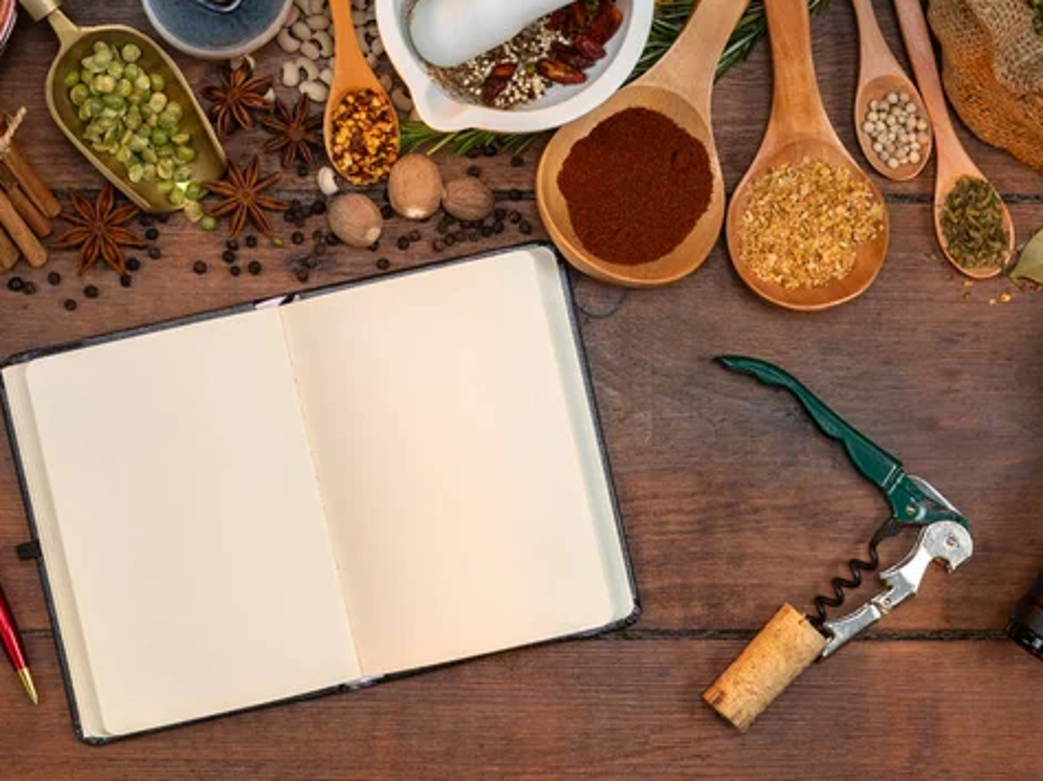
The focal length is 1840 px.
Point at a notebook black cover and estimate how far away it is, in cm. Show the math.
Pixel: (273, 304)
Edge pixels: (31, 529), (599, 419)
Span in pixels = sqrt((599 - 31)**2 + (529 - 419)**2) = 579 px
True span ~ 21.2 cm
Distance from the camera = focal length * true span / span in pixels = 1840 * 21.2 / 579 = 67.4 cm
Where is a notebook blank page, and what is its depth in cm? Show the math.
Pixel: (190, 520)
Edge pixels: (150, 335), (229, 709)
Span in pixels = sqrt((229 - 150)**2 + (709 - 335)**2) = 382 px
True span ~ 14.0 cm
Distance from the camera = focal length * true span / span in pixels = 1840 * 14.0 / 382 = 67.4 cm
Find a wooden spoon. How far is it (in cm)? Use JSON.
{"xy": [934, 100], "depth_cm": 69.8}
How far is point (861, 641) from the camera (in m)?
0.697
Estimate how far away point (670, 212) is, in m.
0.675
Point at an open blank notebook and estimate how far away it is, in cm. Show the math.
Pixel: (317, 493)
Edge pixels: (45, 551), (595, 432)
Span in pixels = sqrt((595 - 45)**2 + (551 - 432)**2) = 563 px
True span ~ 20.7 cm
Distance from the camera = focal length * true span / span in pixels = 1840 * 20.7 / 563 = 67.7 cm
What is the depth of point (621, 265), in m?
0.675
